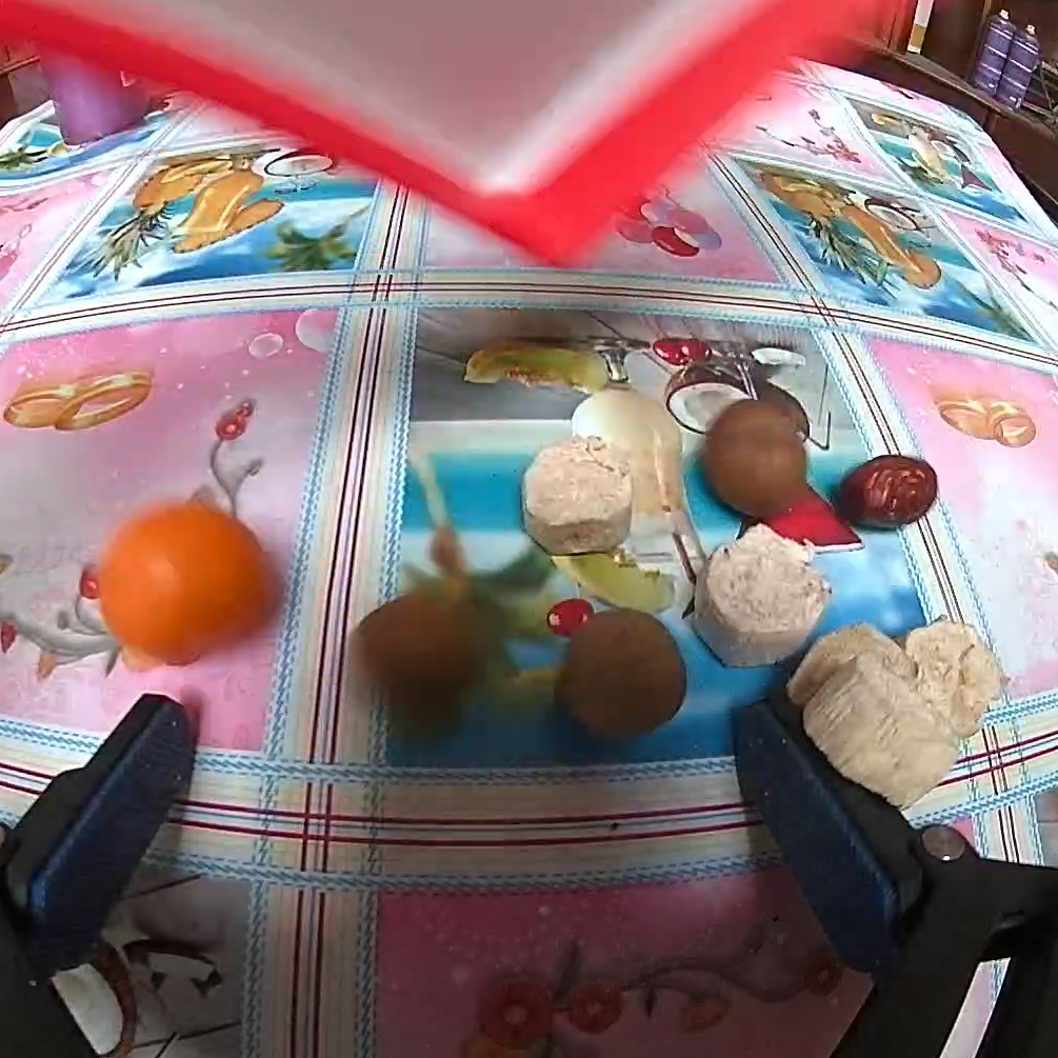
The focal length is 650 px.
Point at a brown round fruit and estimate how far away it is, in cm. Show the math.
Location: (624, 671)
Endpoints: (577, 721), (667, 631)
Size in the image = √((667 - 577)² + (721 - 631)²) = 127 px
True size ≈ 2.2 cm
Distance = focal length × true size / size in the image = 650 × 2.2 / 127 = 11.3 cm
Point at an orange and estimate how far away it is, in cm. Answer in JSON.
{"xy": [185, 580], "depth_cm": 10.6}
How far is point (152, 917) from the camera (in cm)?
8.8
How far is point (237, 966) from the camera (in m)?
0.085
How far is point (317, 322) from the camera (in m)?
0.176
